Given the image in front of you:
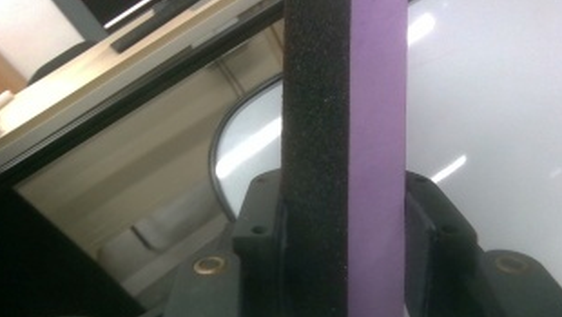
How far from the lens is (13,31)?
3227mm

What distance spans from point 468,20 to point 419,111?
44mm

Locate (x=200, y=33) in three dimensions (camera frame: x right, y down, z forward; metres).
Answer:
(-0.247, -0.384, 1.243)

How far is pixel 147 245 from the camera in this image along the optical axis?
1811 millimetres

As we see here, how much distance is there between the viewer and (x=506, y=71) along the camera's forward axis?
0.161 metres

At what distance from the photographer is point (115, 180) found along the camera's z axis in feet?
4.605

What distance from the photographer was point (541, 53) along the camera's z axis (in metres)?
0.162

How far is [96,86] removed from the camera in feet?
4.036

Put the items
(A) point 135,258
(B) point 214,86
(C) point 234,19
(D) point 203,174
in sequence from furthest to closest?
(A) point 135,258 → (D) point 203,174 → (B) point 214,86 → (C) point 234,19

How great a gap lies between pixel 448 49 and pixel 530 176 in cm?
6.2

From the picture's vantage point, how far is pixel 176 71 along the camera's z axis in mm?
946

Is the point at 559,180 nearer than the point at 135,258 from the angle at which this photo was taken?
Yes

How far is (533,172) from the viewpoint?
0.509 ft

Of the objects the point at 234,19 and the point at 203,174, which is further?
the point at 203,174

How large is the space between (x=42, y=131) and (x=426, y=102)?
1.325 metres

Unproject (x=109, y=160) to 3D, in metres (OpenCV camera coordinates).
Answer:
(-0.582, 0.007, 1.369)

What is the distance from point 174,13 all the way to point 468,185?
1.404m

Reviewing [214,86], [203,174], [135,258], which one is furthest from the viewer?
[135,258]

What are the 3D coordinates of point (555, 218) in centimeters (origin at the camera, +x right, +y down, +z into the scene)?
(11.1, 2.4, 15.1)

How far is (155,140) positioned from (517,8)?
1.342m

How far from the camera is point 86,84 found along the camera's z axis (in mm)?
1230

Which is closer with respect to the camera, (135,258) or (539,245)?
(539,245)
